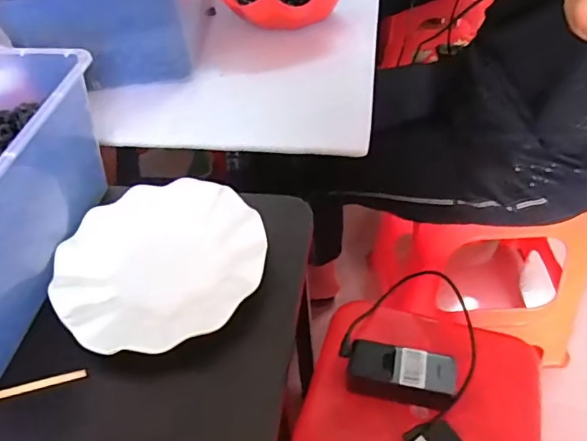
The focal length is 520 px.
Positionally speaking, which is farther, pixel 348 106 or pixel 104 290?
pixel 348 106

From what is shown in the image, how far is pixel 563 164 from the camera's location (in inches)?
27.63

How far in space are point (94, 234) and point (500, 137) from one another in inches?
22.52

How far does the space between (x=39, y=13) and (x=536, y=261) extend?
4.065 ft

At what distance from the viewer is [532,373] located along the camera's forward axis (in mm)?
668

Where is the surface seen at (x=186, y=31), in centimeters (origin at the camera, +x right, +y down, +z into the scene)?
(-13.4, -23.6, 64.7)

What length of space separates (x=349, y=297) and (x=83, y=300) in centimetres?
103.8

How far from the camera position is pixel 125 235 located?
1.618 feet

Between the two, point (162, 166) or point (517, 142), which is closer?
point (517, 142)

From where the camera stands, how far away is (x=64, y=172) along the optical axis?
0.475 m

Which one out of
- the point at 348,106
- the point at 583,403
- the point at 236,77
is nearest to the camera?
the point at 348,106

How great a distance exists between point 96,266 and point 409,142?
59.9 cm

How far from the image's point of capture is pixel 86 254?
47.5 cm

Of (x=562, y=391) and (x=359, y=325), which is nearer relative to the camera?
(x=359, y=325)

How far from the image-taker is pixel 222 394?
0.396 meters

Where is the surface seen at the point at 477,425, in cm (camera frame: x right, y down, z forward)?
(22.6, 25.1, 63.3)

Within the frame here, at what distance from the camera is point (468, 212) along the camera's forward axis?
82.6 cm

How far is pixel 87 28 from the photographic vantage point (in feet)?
2.019

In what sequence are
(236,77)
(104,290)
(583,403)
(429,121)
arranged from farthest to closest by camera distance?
1. (583,403)
2. (429,121)
3. (236,77)
4. (104,290)

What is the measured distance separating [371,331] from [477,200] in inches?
10.68

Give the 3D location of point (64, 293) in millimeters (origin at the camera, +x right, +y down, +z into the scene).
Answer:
(-195, 62, 439)

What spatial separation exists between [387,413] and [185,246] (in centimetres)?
34.4

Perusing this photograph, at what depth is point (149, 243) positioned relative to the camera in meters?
0.489
